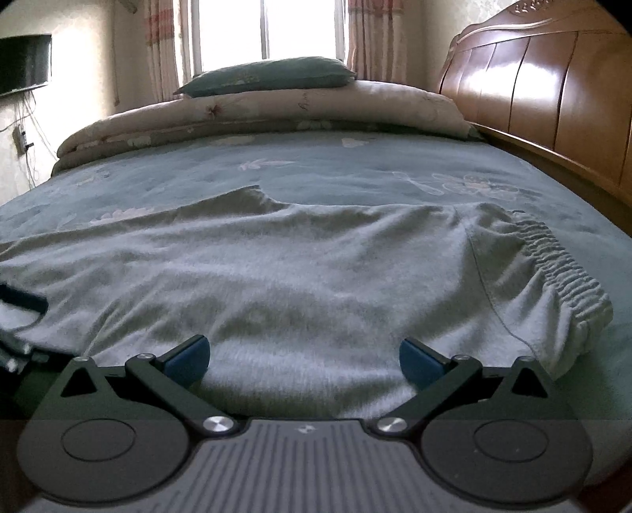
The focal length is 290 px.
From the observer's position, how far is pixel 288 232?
0.882 ft

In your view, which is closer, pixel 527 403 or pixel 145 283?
pixel 527 403

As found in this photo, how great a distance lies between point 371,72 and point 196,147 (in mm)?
1865

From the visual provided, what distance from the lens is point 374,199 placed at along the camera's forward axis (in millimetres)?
350

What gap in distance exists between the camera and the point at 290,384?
0.445 ft

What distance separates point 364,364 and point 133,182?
0.602 meters

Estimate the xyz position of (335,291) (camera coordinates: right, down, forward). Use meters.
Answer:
(0.020, 0.013, 0.195)

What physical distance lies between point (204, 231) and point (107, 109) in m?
2.685

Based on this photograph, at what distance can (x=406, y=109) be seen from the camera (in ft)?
2.731

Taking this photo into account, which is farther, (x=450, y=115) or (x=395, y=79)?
(x=395, y=79)

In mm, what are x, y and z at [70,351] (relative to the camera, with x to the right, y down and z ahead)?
(-162, 55, 150)

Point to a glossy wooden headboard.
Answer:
[553, 98]

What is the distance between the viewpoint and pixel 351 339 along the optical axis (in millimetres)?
158

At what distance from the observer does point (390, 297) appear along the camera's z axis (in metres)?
0.183

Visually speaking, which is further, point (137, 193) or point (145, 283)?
point (137, 193)

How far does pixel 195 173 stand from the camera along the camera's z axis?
0.527 metres

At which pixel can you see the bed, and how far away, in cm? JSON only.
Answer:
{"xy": [335, 173], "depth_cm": 45.4}

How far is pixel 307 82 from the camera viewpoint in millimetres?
881

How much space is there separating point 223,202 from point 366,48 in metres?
2.288
